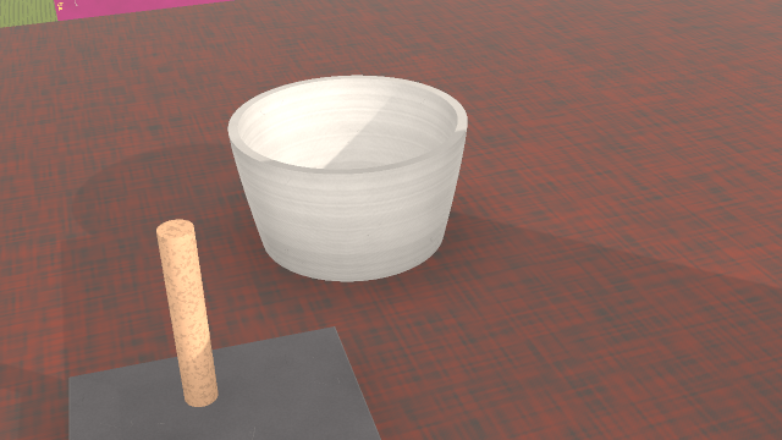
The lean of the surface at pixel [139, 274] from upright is 90 deg.
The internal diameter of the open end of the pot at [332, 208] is 100 mm.
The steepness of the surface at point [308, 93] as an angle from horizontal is 84 deg.
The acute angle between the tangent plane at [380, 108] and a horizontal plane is 82 deg.
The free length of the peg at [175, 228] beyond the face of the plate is 69 mm.
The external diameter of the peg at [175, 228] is 12 mm.
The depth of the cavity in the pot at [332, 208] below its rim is 53 mm.
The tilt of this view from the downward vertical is 60 deg.
